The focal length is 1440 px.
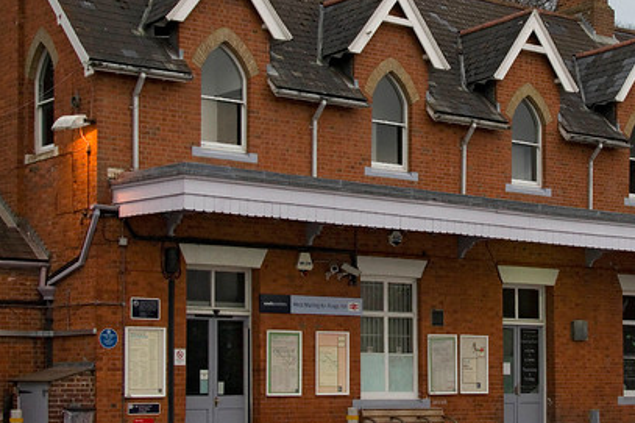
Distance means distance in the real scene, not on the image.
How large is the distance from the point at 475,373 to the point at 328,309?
350 centimetres

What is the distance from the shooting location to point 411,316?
82.7 feet

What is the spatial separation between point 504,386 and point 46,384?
8.89 m

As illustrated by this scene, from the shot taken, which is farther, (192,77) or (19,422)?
(192,77)

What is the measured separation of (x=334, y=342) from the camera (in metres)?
24.1

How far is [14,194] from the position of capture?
2414 cm

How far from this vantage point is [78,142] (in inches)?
882

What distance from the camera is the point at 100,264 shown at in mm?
21710

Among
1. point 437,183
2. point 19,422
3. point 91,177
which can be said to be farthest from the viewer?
point 437,183

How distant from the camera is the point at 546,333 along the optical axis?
27.0m

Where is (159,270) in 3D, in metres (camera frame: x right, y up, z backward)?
(-2.38, -0.89, -22.25)

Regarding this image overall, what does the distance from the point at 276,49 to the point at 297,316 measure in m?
4.66

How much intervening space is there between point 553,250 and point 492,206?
12.0 feet

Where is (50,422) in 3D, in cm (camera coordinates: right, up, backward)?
(-385, -304, -2150)

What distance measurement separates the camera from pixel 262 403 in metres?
23.2

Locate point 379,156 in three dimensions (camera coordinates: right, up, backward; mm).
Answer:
(1113, 973, -25676)

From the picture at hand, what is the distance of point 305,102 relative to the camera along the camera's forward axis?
2434cm

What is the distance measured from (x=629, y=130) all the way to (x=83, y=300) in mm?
12404

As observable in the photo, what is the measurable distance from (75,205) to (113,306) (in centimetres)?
173

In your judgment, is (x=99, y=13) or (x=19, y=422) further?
(x=99, y=13)

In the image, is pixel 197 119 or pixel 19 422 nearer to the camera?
pixel 19 422

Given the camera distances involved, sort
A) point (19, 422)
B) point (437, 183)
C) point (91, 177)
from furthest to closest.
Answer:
point (437, 183)
point (91, 177)
point (19, 422)

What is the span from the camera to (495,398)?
26112 millimetres
